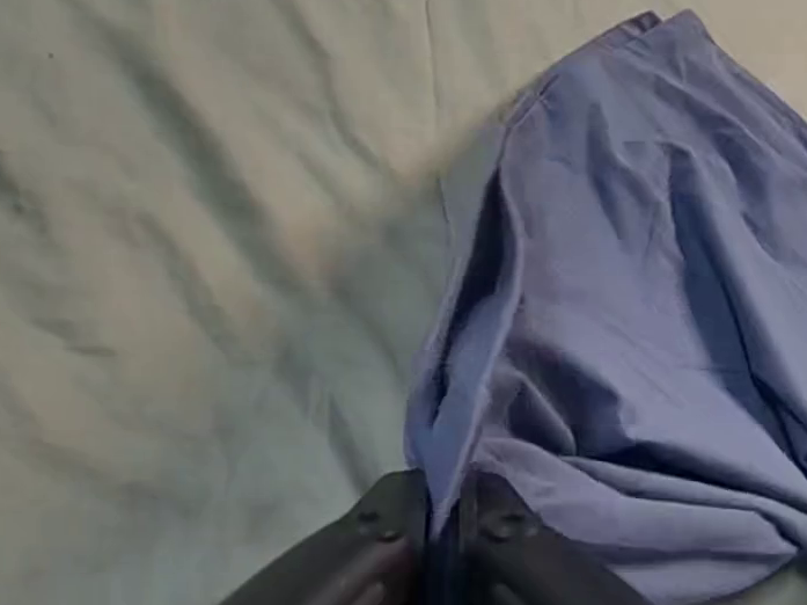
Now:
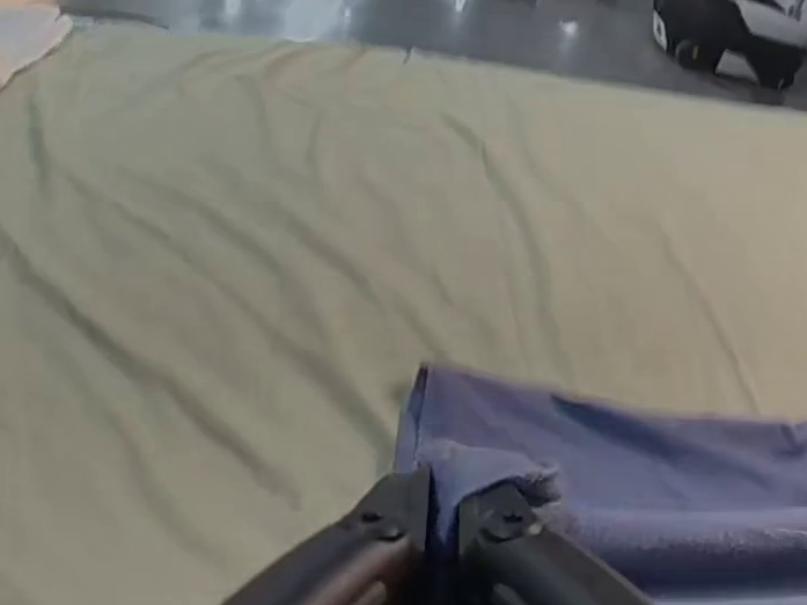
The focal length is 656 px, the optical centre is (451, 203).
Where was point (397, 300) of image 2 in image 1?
out of view
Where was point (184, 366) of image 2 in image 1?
out of view
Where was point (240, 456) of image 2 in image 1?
out of view
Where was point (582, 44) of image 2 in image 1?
out of view
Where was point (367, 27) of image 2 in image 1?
out of view
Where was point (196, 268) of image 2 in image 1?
out of view
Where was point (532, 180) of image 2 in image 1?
out of view
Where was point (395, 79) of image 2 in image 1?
out of view
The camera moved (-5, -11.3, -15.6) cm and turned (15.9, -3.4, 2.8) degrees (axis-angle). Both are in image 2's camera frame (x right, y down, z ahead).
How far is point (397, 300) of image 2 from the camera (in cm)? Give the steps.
Match in image 1: out of view, so can't triangulate
Estimated depth: about 56.8 cm
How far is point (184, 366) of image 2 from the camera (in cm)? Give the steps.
Match in image 1: out of view, so can't triangulate
Estimated depth: about 46.4 cm
